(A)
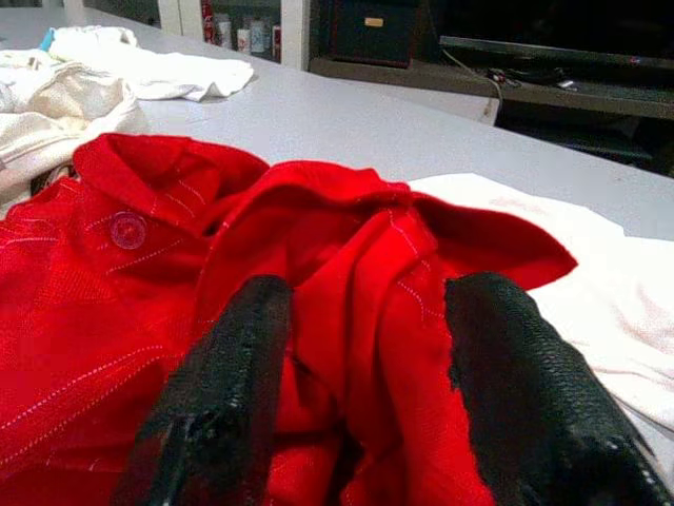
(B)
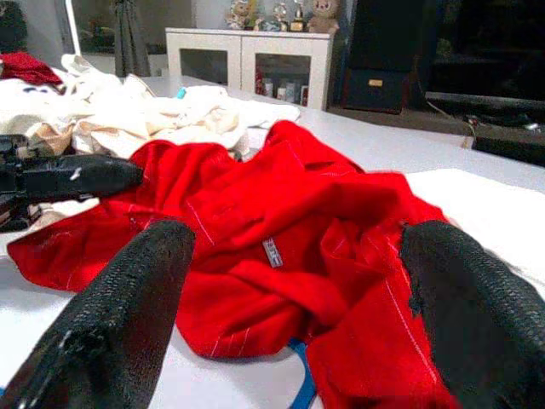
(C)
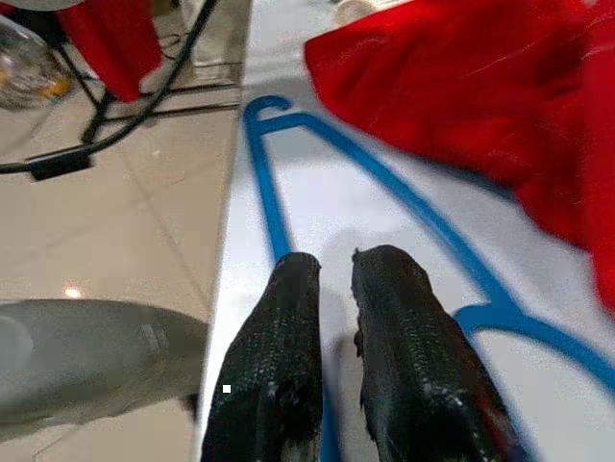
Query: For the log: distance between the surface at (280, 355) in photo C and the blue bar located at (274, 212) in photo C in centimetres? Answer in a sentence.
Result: The Euclidean distance from the surface at (280, 355) in photo C to the blue bar located at (274, 212) in photo C measures 10 cm.
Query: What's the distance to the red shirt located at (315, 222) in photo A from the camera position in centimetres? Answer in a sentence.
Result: The camera is separated from the red shirt located at (315, 222) in photo A by 13 cm.
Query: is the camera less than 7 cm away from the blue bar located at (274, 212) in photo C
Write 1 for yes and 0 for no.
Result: 0
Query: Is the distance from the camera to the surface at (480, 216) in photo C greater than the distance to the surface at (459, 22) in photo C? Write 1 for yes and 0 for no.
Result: 0
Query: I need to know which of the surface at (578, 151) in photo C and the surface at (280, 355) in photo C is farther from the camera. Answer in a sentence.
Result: Looking at the surface at (578, 151) in photo C and the surface at (280, 355) in photo C, the one further back is the surface at (578, 151) in photo C.
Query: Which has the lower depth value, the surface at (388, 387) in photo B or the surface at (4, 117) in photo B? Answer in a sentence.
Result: Out of the surface at (388, 387) in photo B and the surface at (4, 117) in photo B, closest to the camera is the surface at (388, 387) in photo B.
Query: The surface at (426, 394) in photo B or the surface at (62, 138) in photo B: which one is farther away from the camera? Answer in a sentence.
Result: Of the surface at (426, 394) in photo B and the surface at (62, 138) in photo B, the camera is farther from the surface at (62, 138) in photo B.
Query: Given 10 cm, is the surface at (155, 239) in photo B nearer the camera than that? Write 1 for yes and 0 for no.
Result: 1
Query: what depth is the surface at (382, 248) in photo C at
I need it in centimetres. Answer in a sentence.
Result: The camera's distance to the surface at (382, 248) in photo C comes out to 9 cm.
